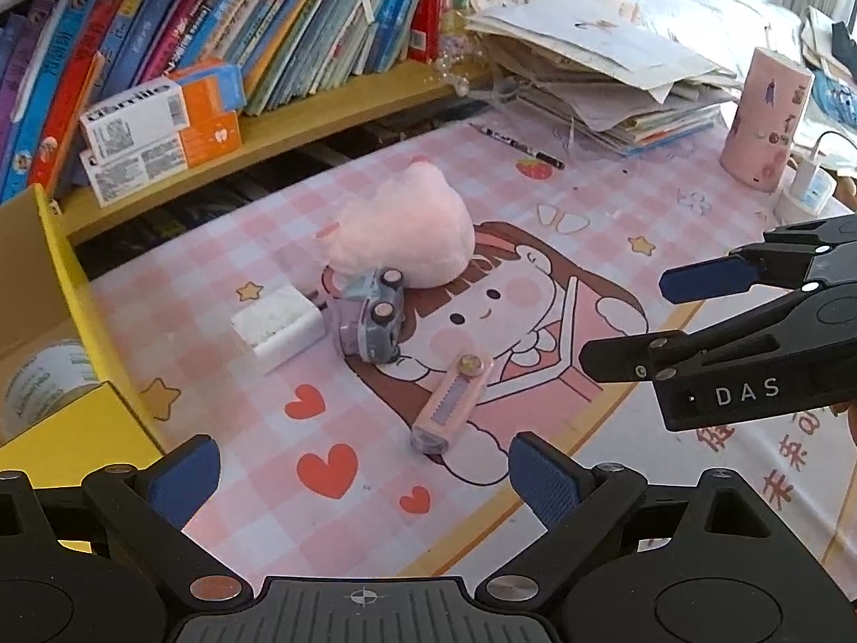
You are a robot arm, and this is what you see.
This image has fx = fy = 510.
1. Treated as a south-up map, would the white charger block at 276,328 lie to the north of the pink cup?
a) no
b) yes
b)
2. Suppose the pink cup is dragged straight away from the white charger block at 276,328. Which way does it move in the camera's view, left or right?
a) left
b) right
b)
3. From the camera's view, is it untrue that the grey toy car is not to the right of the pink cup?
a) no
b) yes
a)
